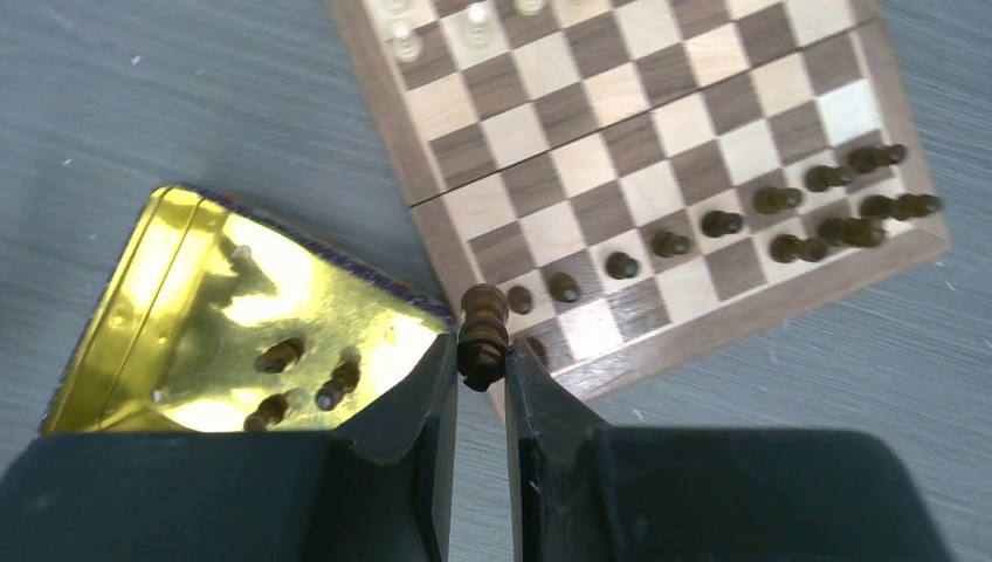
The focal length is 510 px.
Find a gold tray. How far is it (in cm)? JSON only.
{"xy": [129, 305], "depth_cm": 28.1}
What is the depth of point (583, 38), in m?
0.277
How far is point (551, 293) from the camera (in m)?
0.289
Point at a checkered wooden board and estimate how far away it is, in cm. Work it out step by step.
Location: (655, 141)
Opposite edges: (416, 221), (886, 42)
Apparent size = √((886 − 416)² + (221 − 42)²) = 503 px
Physical size ≈ 28.5 cm
Distance = focal length × physical size / apparent size = 510 × 28.5 / 503 = 28.9 cm
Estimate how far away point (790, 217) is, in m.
0.291
